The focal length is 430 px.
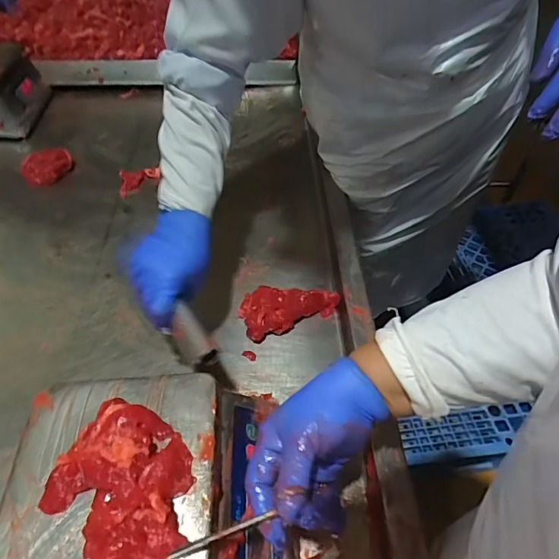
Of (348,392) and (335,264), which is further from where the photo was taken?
(335,264)

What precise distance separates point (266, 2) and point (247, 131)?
42.8cm

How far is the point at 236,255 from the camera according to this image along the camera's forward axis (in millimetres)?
736

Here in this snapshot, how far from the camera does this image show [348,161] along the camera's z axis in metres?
0.72

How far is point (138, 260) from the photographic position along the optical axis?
0.52 metres

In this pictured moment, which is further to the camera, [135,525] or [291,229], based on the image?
[291,229]

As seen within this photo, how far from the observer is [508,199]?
1708mm

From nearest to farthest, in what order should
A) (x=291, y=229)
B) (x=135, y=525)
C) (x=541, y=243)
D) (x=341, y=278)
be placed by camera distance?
1. (x=135, y=525)
2. (x=341, y=278)
3. (x=291, y=229)
4. (x=541, y=243)

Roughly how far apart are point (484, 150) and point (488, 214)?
0.91m

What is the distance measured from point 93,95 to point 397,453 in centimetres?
109.5

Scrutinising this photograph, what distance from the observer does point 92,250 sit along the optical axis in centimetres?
76.1

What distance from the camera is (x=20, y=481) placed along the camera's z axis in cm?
39.0

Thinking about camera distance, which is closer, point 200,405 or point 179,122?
point 200,405

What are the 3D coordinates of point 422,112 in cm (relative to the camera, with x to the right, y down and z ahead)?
(20.8, -24.2, 62.5)

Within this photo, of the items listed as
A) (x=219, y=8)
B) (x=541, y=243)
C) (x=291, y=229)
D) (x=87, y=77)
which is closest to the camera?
(x=219, y=8)

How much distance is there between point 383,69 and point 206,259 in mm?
337

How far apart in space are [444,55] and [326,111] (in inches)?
6.74

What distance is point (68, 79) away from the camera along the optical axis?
1114 millimetres

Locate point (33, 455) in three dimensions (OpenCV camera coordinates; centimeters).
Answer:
(-23.1, 16.5, 40.4)

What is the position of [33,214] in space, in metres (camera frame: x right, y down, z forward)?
(-0.470, -0.124, 0.824)

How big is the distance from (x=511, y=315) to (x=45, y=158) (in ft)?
2.98

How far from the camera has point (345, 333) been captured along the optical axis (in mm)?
637

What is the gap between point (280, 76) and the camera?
1.02 metres
